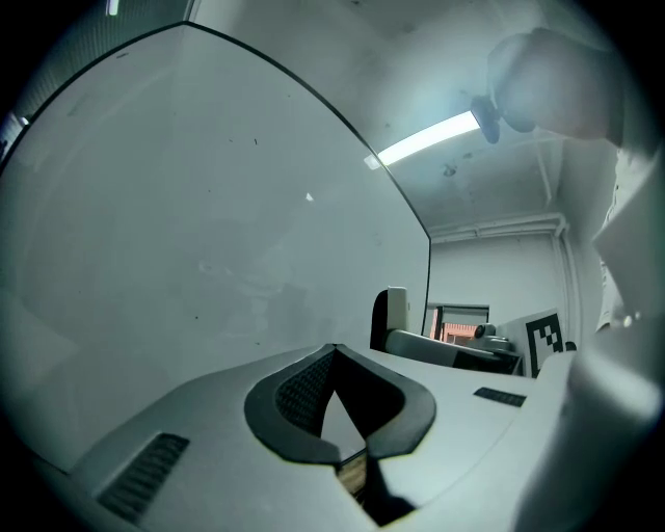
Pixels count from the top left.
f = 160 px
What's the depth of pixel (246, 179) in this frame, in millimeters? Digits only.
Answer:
183
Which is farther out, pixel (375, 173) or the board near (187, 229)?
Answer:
pixel (375, 173)
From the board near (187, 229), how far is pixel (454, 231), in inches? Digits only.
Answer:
116.4
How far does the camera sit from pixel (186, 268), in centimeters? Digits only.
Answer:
13.5
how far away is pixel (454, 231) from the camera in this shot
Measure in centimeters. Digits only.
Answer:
212.4
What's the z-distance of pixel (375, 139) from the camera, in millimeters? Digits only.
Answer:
2039
